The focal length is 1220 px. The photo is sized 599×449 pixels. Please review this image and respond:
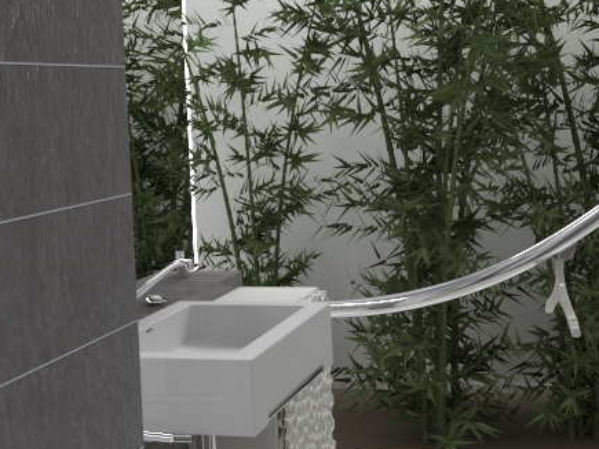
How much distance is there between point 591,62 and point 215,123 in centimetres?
208

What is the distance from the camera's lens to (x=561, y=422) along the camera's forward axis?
5387 millimetres

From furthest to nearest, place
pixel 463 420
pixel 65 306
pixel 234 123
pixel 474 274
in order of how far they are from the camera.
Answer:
1. pixel 234 123
2. pixel 463 420
3. pixel 474 274
4. pixel 65 306

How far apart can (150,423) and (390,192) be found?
3.64 m

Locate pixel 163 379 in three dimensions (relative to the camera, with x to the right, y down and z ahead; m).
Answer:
(-0.27, 0.30, 2.41)

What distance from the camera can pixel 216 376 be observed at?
2.38m

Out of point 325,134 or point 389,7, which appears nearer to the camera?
point 389,7

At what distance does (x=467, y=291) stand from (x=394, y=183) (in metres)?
1.69

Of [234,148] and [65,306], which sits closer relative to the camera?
[65,306]

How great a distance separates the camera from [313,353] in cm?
281

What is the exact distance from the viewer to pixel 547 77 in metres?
5.49

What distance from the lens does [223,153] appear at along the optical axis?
6.63 metres

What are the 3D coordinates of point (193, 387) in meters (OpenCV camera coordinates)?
(-0.21, 0.31, 2.39)

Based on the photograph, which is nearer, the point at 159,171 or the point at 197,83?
the point at 159,171

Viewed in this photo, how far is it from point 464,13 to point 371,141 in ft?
3.35

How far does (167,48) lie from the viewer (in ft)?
11.1

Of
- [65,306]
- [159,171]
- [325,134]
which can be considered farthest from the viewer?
[325,134]

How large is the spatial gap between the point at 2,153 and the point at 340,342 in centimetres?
563

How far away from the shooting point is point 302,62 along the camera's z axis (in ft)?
18.3

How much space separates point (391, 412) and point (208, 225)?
4.73 ft

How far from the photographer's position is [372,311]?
13.3ft

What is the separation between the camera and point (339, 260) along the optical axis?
21.4 ft

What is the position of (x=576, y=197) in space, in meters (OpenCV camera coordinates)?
(1.23, -0.13, 5.56)
